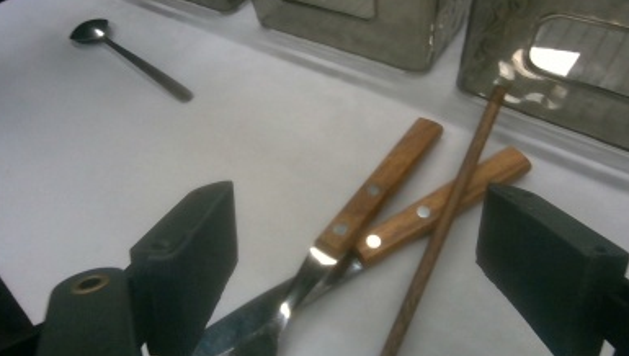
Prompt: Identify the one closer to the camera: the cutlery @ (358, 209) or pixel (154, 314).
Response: pixel (154, 314)

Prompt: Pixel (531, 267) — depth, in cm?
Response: 7.7 centimetres

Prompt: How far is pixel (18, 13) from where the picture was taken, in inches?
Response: 14.8 inches

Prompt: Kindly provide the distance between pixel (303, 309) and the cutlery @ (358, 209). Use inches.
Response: 2.0 inches

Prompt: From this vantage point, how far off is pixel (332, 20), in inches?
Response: 9.4 inches

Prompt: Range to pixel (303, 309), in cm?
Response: 15.9 centimetres

